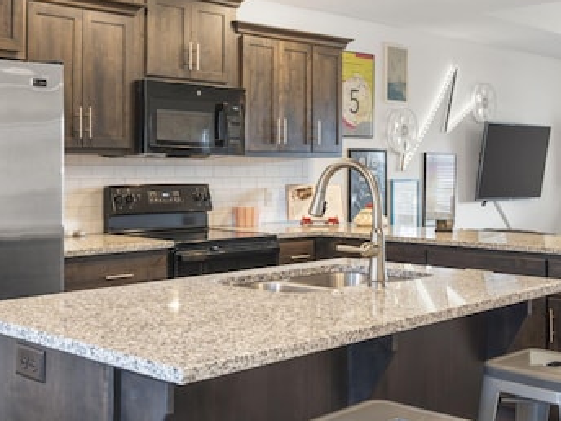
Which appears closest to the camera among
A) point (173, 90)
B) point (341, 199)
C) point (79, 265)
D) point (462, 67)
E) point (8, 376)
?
point (8, 376)

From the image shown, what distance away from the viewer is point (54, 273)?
3.64 metres

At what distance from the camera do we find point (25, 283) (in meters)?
3.55

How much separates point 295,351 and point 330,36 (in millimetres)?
4218

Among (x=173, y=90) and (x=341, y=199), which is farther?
(x=341, y=199)

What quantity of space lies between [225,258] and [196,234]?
441mm

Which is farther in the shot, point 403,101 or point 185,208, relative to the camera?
point 403,101

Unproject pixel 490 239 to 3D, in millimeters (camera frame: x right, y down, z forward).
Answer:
(1141, 155, 4677)

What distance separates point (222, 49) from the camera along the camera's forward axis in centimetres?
506

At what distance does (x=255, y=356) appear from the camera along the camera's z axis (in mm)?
1725

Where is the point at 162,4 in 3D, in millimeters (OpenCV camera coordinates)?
(-668, -1166, 4699)

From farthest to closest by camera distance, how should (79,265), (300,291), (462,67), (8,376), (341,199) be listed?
(462,67) → (341,199) → (79,265) → (300,291) → (8,376)

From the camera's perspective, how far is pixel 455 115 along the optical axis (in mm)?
7480

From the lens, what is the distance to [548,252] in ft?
13.9

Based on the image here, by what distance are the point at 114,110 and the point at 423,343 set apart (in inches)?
95.2

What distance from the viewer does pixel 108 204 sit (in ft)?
15.7

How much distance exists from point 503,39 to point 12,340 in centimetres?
635

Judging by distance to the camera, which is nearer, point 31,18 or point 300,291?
point 300,291

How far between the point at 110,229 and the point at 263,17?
1919 millimetres

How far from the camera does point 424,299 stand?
2487 mm

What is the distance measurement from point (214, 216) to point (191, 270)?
3.79 ft

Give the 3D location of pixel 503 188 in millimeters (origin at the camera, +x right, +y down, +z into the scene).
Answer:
(2079, -208, 8018)

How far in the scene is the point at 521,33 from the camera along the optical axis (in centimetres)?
723
